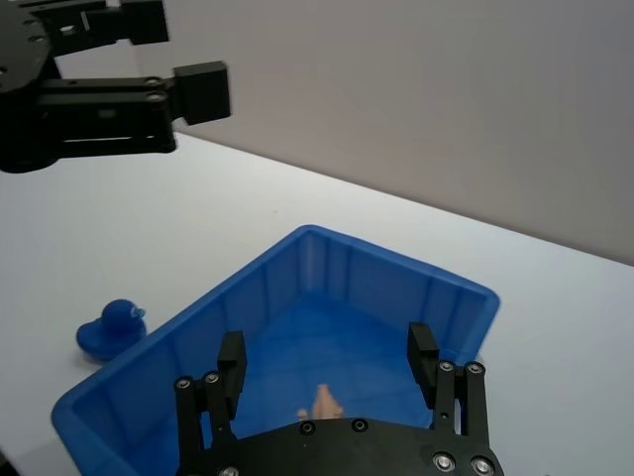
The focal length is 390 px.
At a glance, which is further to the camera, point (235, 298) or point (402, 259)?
point (402, 259)

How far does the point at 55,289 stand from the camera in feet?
1.295

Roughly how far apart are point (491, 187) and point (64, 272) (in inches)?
20.19

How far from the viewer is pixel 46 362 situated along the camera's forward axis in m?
0.324

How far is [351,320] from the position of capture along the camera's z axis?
354mm

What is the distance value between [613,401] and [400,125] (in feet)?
1.255

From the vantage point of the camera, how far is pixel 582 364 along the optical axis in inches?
12.76

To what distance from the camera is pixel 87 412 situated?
216 millimetres

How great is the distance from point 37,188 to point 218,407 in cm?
57.4

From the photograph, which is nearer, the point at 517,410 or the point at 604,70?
the point at 517,410

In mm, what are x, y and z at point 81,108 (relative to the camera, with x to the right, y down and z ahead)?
(-71, -40, 118)

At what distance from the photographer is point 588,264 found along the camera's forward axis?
1.436ft

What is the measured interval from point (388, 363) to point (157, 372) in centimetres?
17.6

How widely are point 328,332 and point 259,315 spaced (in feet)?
0.207

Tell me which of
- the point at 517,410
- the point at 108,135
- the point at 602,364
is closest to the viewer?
the point at 108,135

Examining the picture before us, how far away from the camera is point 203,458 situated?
105mm

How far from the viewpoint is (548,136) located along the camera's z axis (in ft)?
1.428

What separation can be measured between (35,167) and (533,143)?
478 millimetres

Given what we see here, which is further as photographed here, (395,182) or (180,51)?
(180,51)

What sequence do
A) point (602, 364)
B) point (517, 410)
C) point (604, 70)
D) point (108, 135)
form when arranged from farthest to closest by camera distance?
point (604, 70) > point (602, 364) > point (517, 410) > point (108, 135)

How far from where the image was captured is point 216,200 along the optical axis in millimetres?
551

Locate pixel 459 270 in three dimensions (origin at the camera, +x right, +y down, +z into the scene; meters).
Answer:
(0.158, 0.035, 0.429)

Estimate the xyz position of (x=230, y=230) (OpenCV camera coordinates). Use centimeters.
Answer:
(-10.7, -1.0, 48.9)
